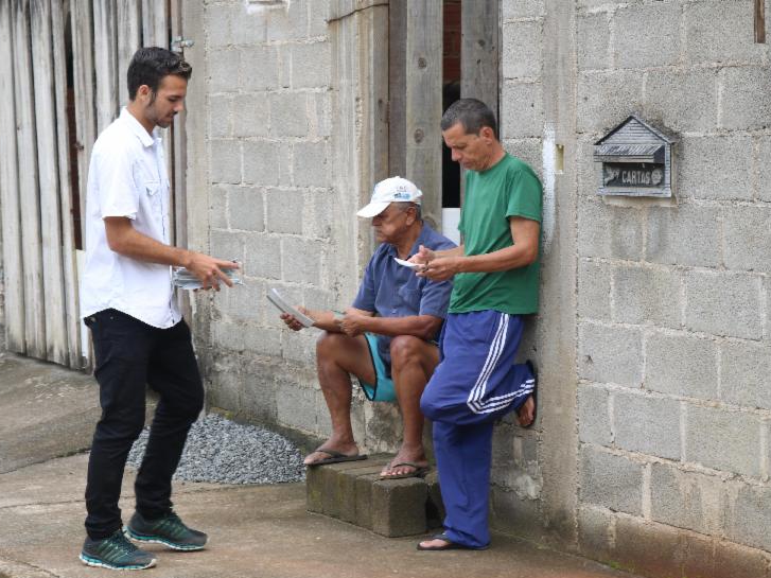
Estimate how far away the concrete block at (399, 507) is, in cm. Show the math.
Edges: (399, 479), (399, 537)
Physical size: about 25.3 cm
Apparent size = 537 - 479 = 58 px
Focal length: about 3020 px
Distance = focal length * physical size / apparent size = 3020 * 25.3 / 58 = 1317.3 cm
